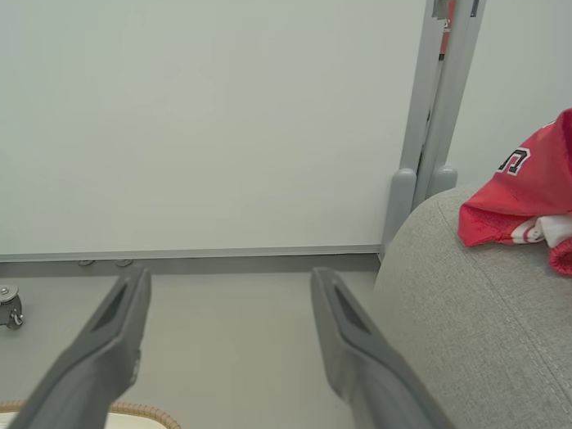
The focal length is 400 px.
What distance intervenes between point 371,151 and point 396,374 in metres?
0.67

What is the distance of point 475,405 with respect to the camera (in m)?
0.30

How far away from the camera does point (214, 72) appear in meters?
0.64

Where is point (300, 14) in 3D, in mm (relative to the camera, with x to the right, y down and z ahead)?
(19, -287, 612)

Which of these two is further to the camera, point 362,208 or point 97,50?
point 362,208

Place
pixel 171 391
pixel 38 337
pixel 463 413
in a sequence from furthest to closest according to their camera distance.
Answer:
pixel 38 337 → pixel 171 391 → pixel 463 413

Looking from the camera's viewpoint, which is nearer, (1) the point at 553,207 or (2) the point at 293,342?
(1) the point at 553,207

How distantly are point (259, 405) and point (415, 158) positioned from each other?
48.1 cm

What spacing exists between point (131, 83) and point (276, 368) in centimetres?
51.8

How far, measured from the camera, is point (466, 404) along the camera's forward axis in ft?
1.01

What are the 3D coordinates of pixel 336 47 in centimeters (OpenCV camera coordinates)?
(7.2, -24.7, 64.0)

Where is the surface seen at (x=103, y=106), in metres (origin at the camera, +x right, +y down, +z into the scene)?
(-0.302, -0.182, 0.645)

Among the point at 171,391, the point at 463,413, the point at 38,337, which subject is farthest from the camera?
the point at 38,337

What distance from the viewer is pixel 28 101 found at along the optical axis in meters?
0.63

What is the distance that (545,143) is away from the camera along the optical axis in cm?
30.9

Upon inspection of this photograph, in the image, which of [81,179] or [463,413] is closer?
[463,413]

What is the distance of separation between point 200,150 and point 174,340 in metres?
0.34

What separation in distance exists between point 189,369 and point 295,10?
1.889 ft

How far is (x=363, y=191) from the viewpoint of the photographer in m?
0.76

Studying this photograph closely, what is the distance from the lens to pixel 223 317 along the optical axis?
743 millimetres

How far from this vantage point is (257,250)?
0.81 metres

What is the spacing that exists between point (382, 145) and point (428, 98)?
0.10 meters

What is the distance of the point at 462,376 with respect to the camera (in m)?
0.32
